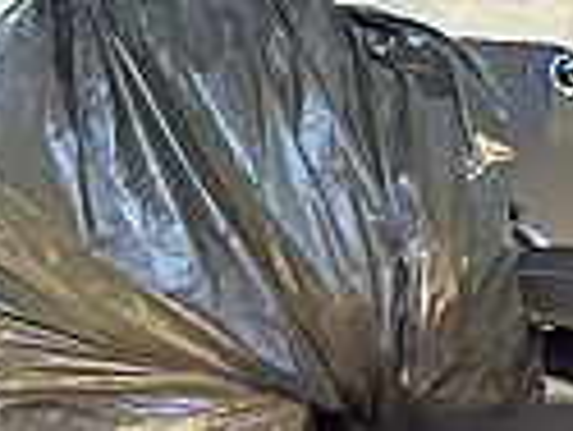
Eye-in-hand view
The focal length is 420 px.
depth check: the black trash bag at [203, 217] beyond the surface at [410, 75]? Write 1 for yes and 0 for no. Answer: 0
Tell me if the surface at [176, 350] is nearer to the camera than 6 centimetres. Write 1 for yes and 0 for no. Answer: 0
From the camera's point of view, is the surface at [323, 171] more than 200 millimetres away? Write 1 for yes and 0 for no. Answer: 0
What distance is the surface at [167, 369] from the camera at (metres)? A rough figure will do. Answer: I'd say 0.14 metres.
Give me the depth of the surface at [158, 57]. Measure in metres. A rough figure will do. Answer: It's about 0.15 metres away.
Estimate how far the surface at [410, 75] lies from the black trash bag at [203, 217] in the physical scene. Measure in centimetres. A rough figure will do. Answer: 10 centimetres
